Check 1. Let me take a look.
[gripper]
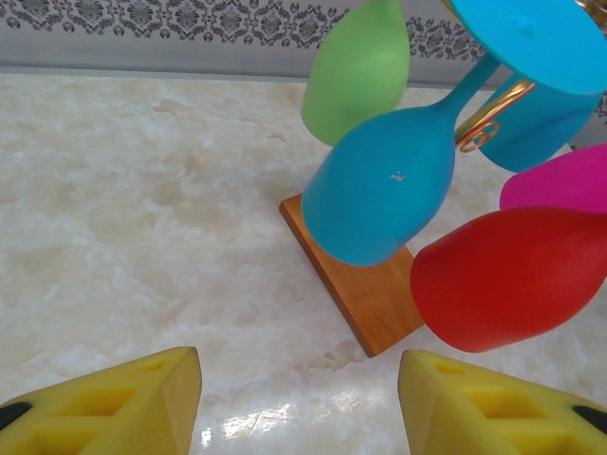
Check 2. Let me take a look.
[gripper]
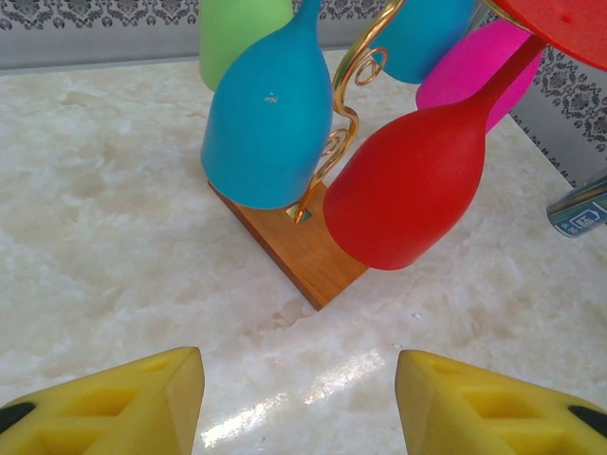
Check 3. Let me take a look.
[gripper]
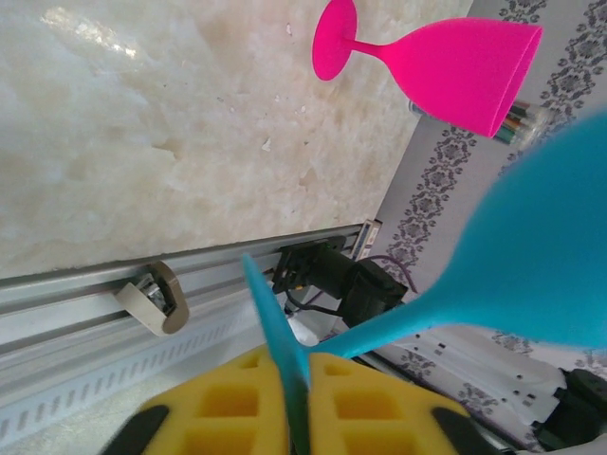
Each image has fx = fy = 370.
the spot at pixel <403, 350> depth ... 797 millimetres.
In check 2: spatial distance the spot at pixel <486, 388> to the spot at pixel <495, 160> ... 674 millimetres.
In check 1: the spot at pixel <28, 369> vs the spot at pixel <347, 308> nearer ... The spot at pixel <28, 369>.
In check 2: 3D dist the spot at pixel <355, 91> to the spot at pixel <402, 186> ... 492 millimetres.
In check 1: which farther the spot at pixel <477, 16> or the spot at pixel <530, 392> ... The spot at pixel <477, 16>.
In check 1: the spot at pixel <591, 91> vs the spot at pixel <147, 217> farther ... The spot at pixel <147, 217>.
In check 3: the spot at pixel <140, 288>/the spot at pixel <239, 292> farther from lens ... The spot at pixel <239, 292>.
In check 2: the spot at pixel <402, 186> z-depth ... 206 millimetres.
